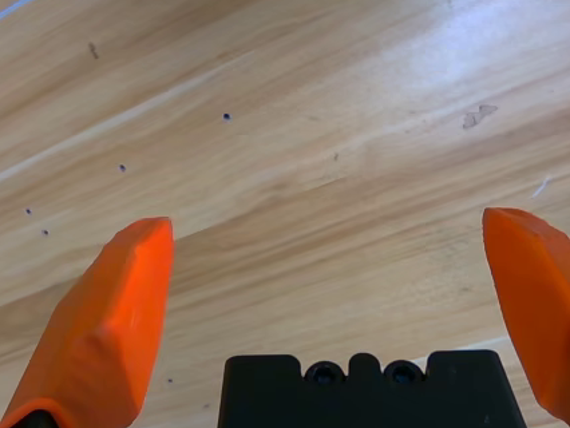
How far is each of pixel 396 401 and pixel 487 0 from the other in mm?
202

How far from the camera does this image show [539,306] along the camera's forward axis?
10.8cm

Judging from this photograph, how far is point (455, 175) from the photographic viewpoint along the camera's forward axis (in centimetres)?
26.7

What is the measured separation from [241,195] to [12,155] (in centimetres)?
12.8

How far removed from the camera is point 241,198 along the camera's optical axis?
0.288m

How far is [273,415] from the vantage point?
7.3 centimetres

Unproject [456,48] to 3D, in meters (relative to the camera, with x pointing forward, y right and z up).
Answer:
(0.233, 0.077, 0.074)

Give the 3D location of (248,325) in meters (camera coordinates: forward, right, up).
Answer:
(0.338, -0.023, -0.071)

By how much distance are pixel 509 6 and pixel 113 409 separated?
217 millimetres

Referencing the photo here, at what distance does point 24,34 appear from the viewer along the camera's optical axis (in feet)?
0.826

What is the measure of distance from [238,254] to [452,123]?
14.0cm

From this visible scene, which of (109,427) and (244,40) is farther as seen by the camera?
(244,40)

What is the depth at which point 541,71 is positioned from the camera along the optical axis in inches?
9.21

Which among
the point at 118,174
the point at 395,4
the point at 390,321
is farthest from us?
the point at 390,321

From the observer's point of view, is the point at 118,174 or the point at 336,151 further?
the point at 118,174

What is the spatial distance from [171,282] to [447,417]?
0.891 feet

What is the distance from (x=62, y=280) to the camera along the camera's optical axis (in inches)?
13.17

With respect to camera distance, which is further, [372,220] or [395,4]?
[372,220]

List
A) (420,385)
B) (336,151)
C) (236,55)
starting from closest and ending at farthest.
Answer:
(420,385), (236,55), (336,151)

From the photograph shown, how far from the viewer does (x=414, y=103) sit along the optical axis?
0.249 meters

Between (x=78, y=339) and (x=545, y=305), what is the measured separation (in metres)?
0.090

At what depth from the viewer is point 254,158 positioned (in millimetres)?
274

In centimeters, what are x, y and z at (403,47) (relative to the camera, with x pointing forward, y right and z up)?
(23.6, 5.4, 7.6)
